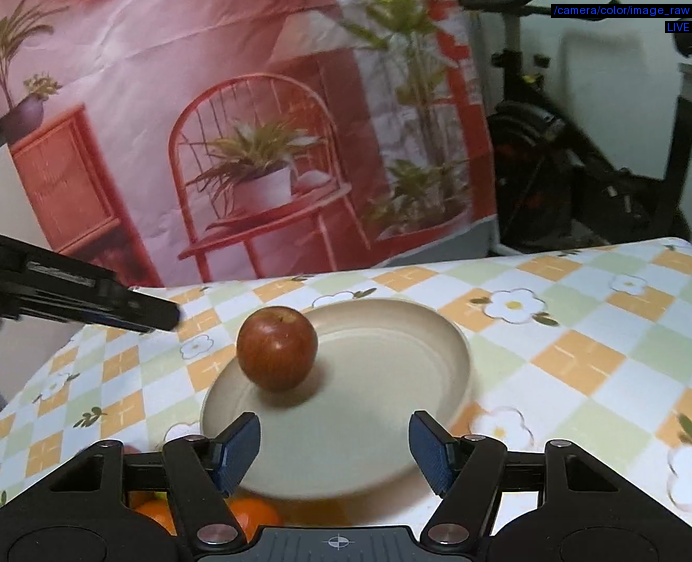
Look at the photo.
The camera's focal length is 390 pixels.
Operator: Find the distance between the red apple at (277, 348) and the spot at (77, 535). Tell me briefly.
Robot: They're about 22.1 cm apart.
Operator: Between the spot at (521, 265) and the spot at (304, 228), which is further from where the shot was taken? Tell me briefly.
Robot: That would be the spot at (304, 228).
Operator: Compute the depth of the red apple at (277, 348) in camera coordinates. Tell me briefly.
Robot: Somewhere near 26.2 cm.
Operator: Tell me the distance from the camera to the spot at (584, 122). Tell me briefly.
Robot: It's about 111.4 cm away.
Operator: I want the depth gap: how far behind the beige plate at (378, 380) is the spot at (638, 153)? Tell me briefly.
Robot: I'd say 67.3 cm.
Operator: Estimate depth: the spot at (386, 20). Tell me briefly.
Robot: The camera is 88.9 cm from the spot at (386, 20).
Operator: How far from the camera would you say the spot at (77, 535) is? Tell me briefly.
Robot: The camera is 4.2 cm from the spot at (77, 535).
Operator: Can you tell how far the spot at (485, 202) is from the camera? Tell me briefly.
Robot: Roughly 121.2 cm from the viewpoint.
